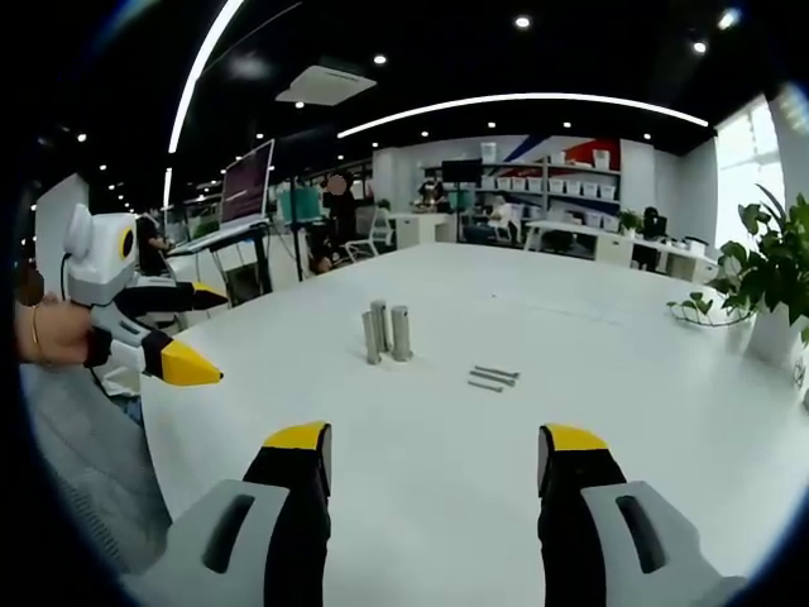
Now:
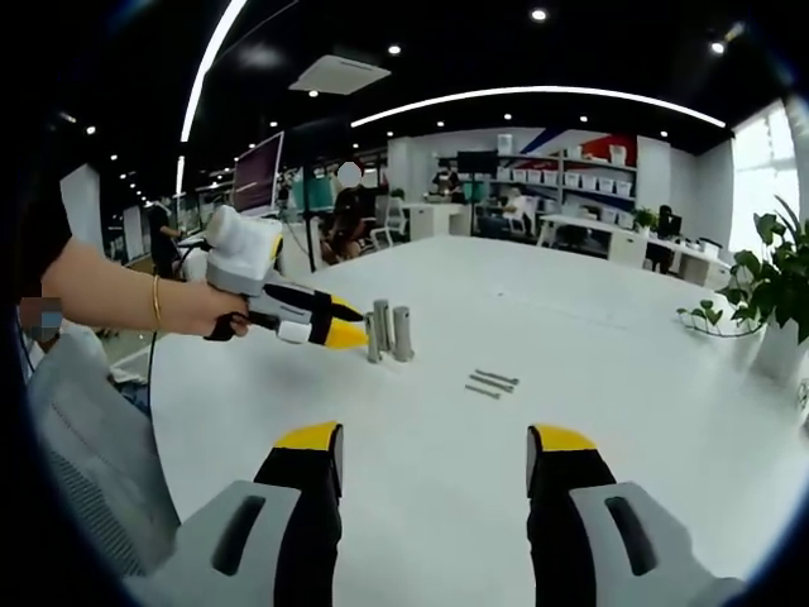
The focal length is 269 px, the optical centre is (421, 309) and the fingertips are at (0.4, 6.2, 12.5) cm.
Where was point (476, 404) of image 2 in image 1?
[478, 398]
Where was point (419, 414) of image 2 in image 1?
[421, 410]
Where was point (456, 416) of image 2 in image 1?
[460, 411]
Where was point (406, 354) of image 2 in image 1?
[405, 354]
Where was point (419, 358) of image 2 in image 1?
[417, 357]
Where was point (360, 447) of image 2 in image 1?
[352, 445]
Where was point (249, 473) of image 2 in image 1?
[240, 473]
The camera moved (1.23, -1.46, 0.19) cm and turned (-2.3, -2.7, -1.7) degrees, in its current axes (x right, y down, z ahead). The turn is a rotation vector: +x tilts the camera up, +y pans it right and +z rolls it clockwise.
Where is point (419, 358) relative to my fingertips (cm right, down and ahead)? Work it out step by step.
Match in image 1: (417, 357)
Lens distortion: small
Corrected for the turn = (417, 357) rotated by (2.3, 2.7, 1.7) degrees = (428, 346)
Disparity in y = 346 - 358 = -12 px
Pixels from centre = 346 - 309 = 37 px
Depth = (focal length * move down - pixels from centre * move ahead) / disparity = (269 * (-1.46) - 37 * 0.19) / (-12) = (-392.74 - 7.03) / (-12) = -399.77 / (-12) = 33.3 cm
Right of the camera = (x - centre x) * depth / focal length = (419 - 421) * 33.3 / 269 = -0.2 cm
Down from the camera = (y - centre y) * depth / focal length = (358 - 309) * 33.3 / 269 = 6.1 cm
Offset = (right, down, depth) - fingertips = (-0.2, 6.1, 33.3) - (0.4, 6.2, 12.5) = (-0.6, -0.1, 20.8) cm
Is that point where the fingertips would close? no
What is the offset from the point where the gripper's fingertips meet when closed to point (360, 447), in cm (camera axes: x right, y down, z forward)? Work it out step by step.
Match in image 1: (352, 445)
Lens distortion: too large to triangulate
Depth ~ 20.5 cm
Right of the camera ~ -5.2 cm
Down from the camera ~ 11.8 cm
Offset = (right, down, depth) - fingertips = (-5.2, 11.8, 20.5) - (0.4, 6.2, 12.5) = (-5.6, 5.6, 8.0) cm
Is that point where the fingertips would close? no
